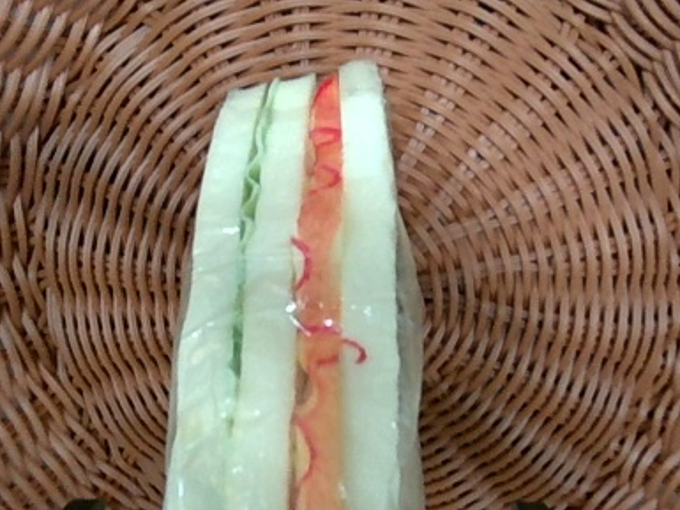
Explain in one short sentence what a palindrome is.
A palindrome is a word or phrase that reads the same forwards and backwards, such as "level".

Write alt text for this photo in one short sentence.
A sandwich in clear plastic wrap with green and orange-red filling lies on a brown woven basket.

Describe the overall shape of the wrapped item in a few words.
A long wedge, narrower at the top

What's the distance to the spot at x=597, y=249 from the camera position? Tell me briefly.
The spot at x=597, y=249 appears at a camera distance of 215 millimeters.

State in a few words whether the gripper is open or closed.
Open, with its tips far apart

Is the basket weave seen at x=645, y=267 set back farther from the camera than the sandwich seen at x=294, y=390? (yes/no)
Yes.

